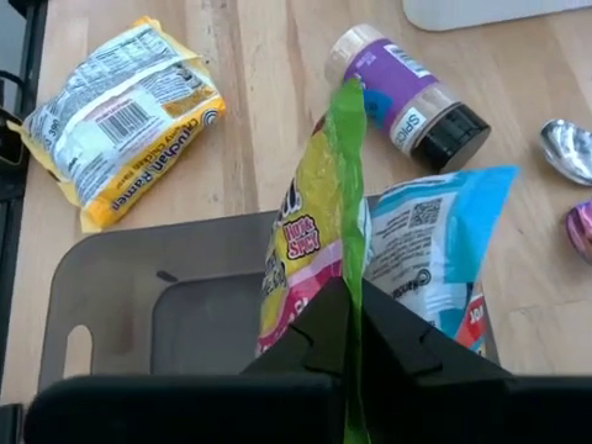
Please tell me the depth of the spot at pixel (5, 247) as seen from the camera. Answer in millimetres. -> It's 301 mm away.
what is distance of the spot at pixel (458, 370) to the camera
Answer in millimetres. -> 58 mm or so.
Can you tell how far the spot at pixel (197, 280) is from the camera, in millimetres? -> Around 264 mm.
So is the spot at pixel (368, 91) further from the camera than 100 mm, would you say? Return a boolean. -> True
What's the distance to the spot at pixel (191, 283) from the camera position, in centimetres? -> Close to 26.5 cm.
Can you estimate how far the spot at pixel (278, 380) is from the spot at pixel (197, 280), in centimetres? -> ~23.9 cm
